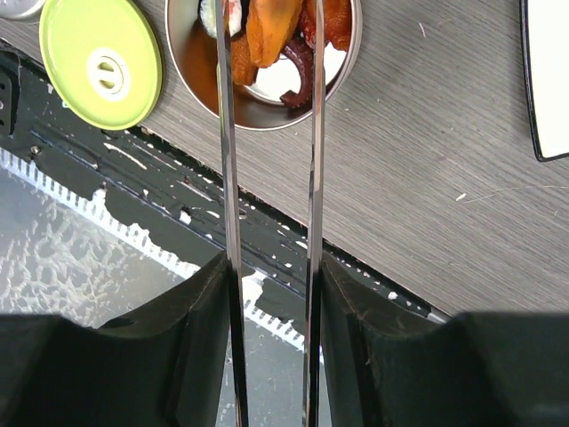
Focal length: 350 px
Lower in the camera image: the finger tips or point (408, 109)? the finger tips
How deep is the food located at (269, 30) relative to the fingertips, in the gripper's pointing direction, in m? 0.147 m
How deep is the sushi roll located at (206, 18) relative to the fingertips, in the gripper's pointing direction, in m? 0.170 m
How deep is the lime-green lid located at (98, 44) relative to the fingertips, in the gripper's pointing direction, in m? 0.212 m
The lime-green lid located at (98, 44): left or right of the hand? left
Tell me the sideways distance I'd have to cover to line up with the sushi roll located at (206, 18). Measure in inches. 1.9 in left
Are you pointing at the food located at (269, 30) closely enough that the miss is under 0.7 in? no
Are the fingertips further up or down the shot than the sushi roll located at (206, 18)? down
